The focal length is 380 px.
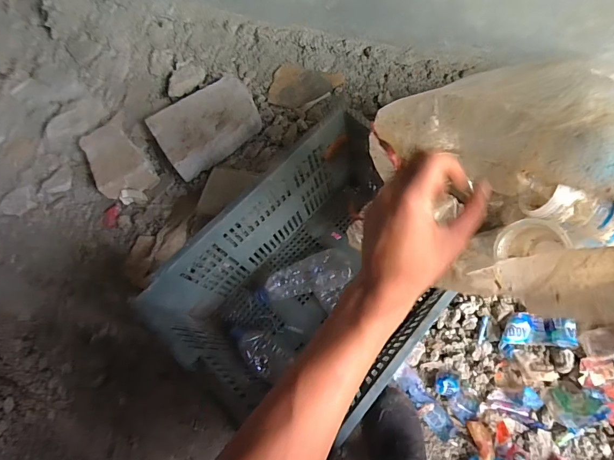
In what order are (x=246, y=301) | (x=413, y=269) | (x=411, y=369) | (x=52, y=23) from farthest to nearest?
(x=52, y=23)
(x=246, y=301)
(x=411, y=369)
(x=413, y=269)

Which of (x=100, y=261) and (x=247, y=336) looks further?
(x=100, y=261)

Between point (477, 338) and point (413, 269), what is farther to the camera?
point (477, 338)

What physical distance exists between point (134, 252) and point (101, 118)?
0.44 m

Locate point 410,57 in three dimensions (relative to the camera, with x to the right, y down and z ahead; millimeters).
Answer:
(281, -466, 997)

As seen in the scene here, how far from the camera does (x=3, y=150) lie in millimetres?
1049

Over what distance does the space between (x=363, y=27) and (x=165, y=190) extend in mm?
657

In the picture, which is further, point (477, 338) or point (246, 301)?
point (246, 301)

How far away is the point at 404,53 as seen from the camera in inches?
39.18

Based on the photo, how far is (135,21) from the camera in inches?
46.20

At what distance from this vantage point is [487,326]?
0.77 meters

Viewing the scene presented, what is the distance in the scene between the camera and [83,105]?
1.10m

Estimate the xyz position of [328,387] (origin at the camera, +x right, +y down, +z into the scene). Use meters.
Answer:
(0.017, 0.115, 0.275)

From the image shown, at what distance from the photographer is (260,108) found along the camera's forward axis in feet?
3.45

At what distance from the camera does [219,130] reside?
957 mm

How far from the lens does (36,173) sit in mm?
1045

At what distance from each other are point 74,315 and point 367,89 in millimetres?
900

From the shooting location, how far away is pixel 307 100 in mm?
1063

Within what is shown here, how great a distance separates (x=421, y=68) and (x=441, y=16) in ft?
0.45

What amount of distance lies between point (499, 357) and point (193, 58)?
1128mm

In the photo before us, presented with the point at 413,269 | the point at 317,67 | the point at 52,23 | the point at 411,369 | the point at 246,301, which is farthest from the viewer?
the point at 52,23

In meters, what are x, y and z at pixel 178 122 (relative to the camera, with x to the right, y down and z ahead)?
(-0.317, -0.270, 0.980)

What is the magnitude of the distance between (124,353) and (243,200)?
1.449 ft
